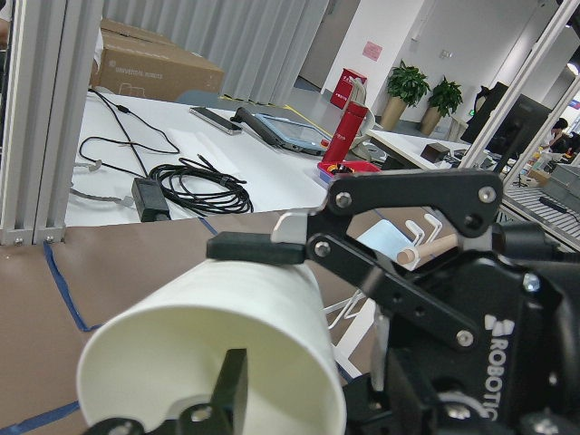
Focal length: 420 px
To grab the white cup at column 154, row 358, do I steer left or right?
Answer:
left
